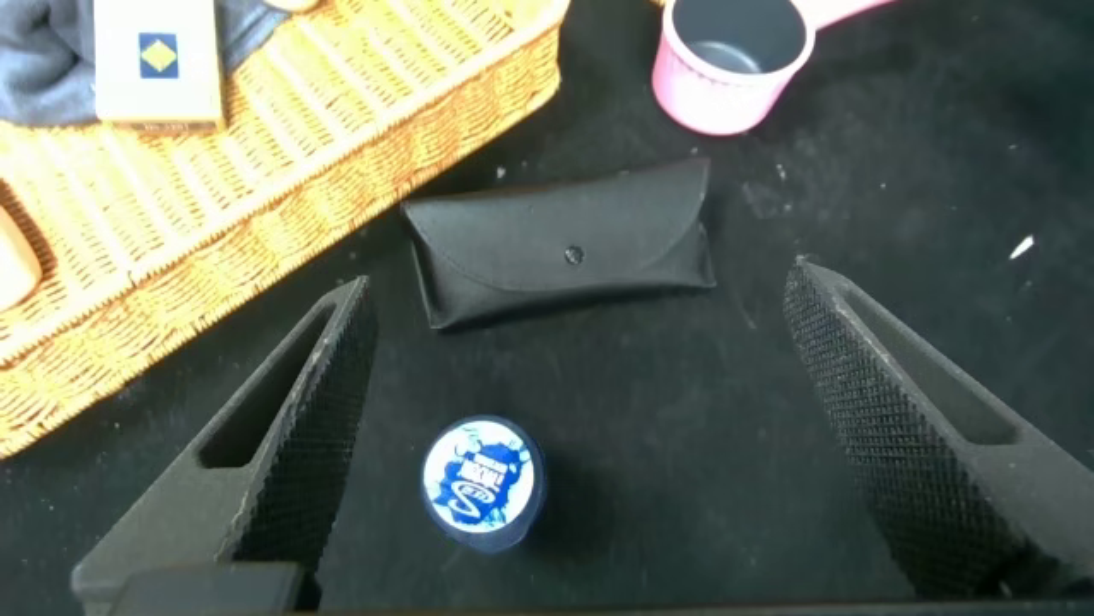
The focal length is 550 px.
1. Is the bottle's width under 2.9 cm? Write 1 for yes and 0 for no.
0
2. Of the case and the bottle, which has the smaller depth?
the bottle
